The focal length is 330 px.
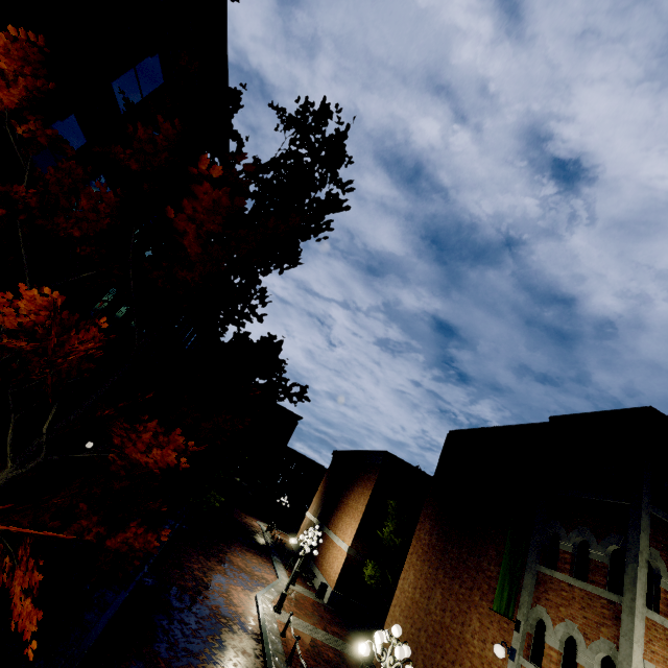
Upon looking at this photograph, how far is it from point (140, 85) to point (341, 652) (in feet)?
76.5

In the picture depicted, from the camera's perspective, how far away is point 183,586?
46.3ft

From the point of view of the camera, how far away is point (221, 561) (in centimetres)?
1956

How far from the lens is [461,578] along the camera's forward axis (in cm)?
1318

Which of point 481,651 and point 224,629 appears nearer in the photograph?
point 481,651

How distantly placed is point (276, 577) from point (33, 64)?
26.3m

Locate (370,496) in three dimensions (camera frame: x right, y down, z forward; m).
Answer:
(2.63, 11.87, 24.42)

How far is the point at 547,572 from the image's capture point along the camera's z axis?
34.1 feet

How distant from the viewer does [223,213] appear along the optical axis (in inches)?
178

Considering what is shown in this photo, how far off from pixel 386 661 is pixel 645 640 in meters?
6.23

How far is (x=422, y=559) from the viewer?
15.8 m

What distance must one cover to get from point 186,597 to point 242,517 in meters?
25.3

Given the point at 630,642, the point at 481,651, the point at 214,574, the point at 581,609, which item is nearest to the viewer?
the point at 630,642

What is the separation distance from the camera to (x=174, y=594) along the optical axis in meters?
13.1

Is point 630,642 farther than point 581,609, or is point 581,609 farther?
point 581,609

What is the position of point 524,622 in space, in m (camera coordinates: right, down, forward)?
(5.80, 8.78, 10.16)

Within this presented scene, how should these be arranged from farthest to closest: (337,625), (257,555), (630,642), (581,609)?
1. (257,555)
2. (337,625)
3. (581,609)
4. (630,642)

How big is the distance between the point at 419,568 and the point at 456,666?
4.30 metres

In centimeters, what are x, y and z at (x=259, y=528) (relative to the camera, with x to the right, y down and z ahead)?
(-784, 2045, 3509)

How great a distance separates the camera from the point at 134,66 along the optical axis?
8.32 metres

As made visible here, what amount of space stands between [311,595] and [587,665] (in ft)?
57.9

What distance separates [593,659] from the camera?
8.35m

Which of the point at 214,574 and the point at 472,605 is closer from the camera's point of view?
the point at 472,605
